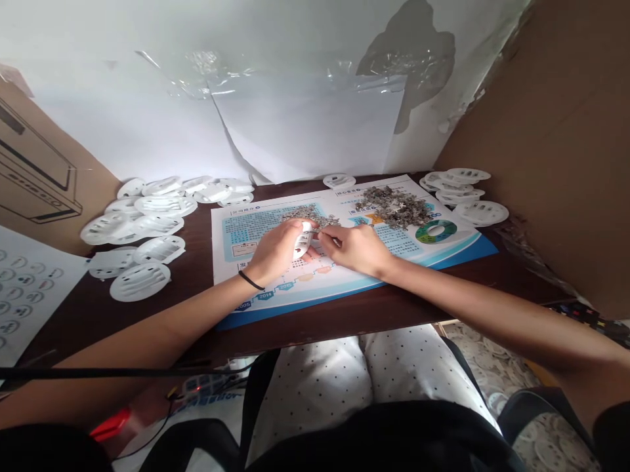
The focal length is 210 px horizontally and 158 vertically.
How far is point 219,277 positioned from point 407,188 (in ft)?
1.334

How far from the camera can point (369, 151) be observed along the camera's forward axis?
1.373 ft

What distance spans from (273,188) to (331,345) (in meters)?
0.439

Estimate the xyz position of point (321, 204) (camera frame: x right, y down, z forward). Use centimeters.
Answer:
(1.4, -8.3, 41.2)

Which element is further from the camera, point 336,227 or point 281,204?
point 281,204

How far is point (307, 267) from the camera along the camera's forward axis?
1.022ft

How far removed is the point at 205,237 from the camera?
1.230 feet

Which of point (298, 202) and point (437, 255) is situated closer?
point (437, 255)

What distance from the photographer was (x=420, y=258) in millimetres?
299

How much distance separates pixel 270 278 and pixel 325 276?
0.255 feet

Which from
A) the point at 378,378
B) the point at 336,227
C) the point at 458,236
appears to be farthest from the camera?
the point at 378,378

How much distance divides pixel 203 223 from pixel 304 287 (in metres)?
0.251

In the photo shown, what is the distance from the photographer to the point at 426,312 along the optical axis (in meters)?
0.251

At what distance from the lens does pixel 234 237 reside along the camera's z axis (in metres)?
0.365

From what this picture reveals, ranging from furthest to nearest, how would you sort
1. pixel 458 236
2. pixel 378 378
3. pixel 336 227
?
pixel 378 378, pixel 458 236, pixel 336 227

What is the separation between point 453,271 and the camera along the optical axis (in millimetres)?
284

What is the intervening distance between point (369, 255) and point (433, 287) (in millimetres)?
86

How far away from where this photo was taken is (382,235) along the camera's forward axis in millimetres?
344

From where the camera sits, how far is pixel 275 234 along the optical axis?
26.6 cm

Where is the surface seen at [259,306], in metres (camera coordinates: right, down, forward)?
(-0.070, 0.120, 0.277)

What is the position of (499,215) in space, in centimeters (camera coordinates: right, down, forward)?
(30.0, -4.5, 31.2)

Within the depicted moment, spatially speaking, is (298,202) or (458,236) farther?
(298,202)

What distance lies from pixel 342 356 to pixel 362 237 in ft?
1.054
